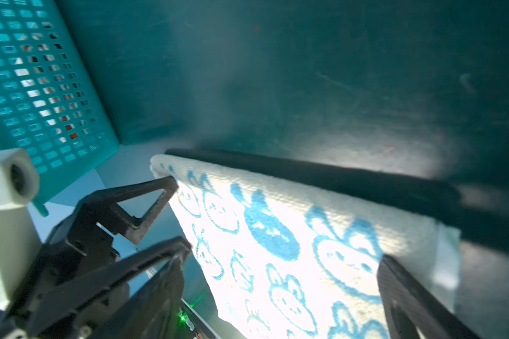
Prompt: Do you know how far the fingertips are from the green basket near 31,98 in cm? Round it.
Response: Roughly 31cm.

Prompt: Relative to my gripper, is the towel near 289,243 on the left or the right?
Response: Right.

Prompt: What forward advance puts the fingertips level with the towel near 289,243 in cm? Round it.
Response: Roughly 4cm.

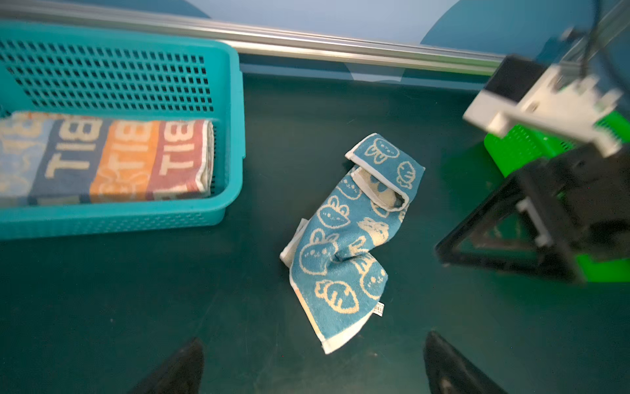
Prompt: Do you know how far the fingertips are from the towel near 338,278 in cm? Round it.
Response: Roughly 19cm.

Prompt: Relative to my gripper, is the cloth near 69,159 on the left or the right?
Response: Left.

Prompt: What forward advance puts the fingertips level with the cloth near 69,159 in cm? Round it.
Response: Roughly 21cm.

